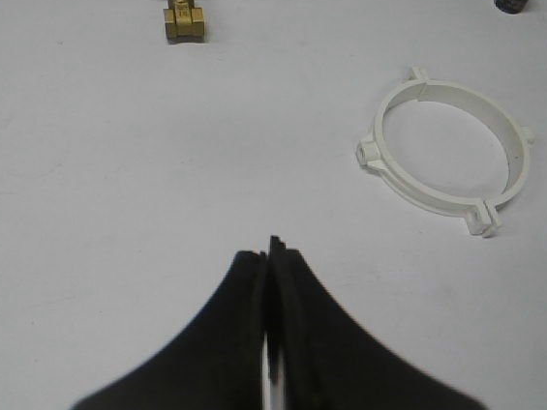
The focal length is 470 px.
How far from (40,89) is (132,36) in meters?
0.093

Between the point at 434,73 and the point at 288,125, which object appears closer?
the point at 288,125

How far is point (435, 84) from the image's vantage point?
405 millimetres

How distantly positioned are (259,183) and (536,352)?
0.218 m

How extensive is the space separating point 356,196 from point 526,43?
25.9 cm

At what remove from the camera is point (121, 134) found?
371 millimetres

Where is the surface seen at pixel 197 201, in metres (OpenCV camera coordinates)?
(-0.056, -0.003, 0.350)

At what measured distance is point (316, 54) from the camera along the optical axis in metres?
0.431

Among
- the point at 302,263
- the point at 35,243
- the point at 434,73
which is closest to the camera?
the point at 302,263

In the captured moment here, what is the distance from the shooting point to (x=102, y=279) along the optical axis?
317 mm

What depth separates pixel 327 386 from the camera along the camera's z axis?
0.065 m

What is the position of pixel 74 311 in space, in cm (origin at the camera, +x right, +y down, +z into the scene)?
(-12.7, 6.7, 30.7)

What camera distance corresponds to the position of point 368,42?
0.445m

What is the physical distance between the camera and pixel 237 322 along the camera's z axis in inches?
3.43

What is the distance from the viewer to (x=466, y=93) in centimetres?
40.6

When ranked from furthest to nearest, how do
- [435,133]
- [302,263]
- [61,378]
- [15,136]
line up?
1. [435,133]
2. [15,136]
3. [61,378]
4. [302,263]

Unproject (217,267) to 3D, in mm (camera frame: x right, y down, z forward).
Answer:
(-39, 43, 329)

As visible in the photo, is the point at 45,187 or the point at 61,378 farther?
the point at 45,187

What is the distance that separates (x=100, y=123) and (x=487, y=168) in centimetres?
31.4

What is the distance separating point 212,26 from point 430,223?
262 mm

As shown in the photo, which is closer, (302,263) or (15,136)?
(302,263)

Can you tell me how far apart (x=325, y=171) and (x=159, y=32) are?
0.203 metres

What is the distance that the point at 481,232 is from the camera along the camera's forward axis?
35.7 centimetres
